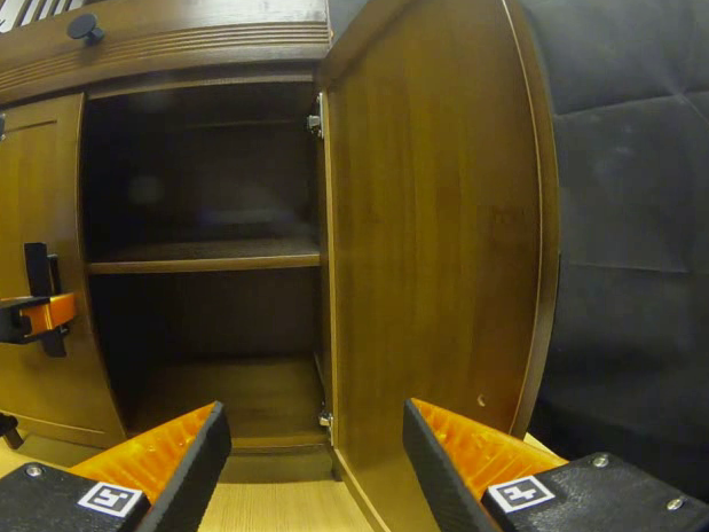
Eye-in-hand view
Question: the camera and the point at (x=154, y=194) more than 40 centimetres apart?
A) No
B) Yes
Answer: B)

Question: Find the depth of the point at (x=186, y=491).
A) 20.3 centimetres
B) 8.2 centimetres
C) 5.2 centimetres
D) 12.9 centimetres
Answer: B)

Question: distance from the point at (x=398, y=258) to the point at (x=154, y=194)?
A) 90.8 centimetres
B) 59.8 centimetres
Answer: B)

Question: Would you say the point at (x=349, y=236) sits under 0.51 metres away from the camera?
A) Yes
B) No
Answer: A)

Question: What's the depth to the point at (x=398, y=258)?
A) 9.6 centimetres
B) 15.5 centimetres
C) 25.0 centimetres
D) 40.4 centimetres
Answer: C)

